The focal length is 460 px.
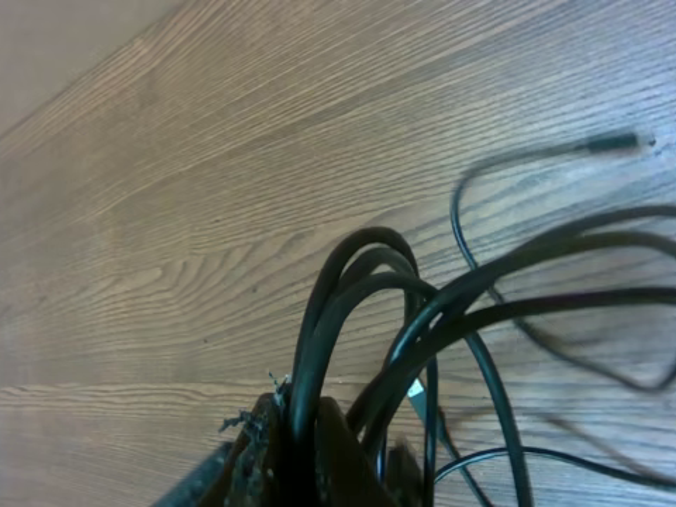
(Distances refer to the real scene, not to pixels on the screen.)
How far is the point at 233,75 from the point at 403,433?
33.6 centimetres

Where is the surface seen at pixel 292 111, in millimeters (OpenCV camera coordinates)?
(-39, -118, 380)

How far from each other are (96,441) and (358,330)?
1.335ft

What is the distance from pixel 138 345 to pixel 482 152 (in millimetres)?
406

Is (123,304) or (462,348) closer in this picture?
(462,348)

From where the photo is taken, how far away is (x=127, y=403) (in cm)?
50.8

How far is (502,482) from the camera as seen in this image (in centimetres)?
30.3

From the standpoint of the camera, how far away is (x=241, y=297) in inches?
16.31

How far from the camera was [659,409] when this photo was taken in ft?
0.852

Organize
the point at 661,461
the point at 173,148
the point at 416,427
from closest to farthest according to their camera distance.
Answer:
the point at 661,461 → the point at 416,427 → the point at 173,148

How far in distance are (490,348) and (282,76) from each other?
27.0cm

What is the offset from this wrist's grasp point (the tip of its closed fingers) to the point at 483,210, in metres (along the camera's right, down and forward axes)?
(0.101, -0.062, 0.209)

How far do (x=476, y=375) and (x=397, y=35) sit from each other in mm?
244

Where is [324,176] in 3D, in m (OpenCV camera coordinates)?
(-0.011, -0.061, 0.365)

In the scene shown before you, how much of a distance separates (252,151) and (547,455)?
31.9cm

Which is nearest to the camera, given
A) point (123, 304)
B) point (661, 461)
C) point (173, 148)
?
point (661, 461)

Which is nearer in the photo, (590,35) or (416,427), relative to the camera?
(590,35)

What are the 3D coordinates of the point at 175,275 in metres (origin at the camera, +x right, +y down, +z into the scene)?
(-0.168, 0.022, 0.461)

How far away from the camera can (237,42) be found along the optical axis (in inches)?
16.11

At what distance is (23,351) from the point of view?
638mm

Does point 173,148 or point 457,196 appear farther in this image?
point 173,148

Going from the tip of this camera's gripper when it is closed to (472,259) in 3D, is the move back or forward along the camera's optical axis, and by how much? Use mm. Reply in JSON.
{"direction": "forward", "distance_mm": 214}

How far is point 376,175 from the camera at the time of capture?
0.343m

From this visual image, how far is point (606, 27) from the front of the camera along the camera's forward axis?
267 millimetres

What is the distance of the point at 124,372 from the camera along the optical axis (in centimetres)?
51.0

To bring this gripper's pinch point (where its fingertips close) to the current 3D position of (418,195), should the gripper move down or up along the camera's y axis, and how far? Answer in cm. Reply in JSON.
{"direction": "up", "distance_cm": 7.6}

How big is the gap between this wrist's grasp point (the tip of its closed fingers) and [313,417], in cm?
1.6
